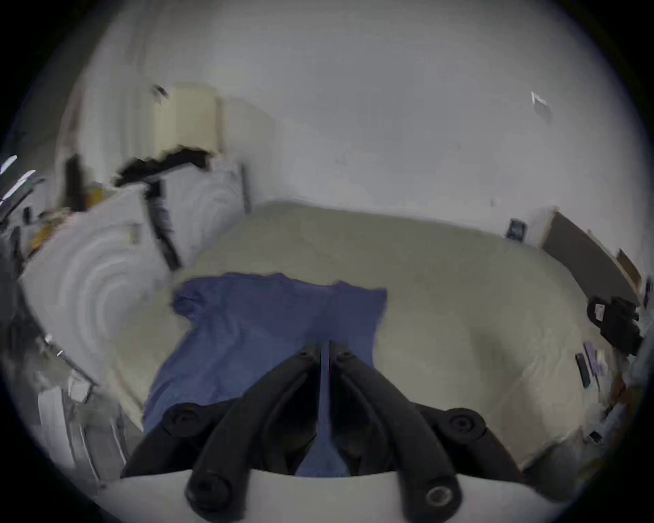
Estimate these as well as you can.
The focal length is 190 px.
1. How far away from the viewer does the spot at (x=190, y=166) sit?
Roughly 627 mm from the viewpoint.
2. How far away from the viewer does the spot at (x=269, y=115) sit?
Roughly 871 mm from the viewpoint.
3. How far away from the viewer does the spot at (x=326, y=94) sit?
Roughly 765 mm from the viewpoint.
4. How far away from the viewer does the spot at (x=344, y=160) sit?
Roughly 965 mm from the viewpoint.
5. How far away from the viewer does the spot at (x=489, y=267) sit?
Roughly 602 mm from the viewpoint.
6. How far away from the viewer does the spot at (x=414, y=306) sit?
Roughly 459 mm from the viewpoint.
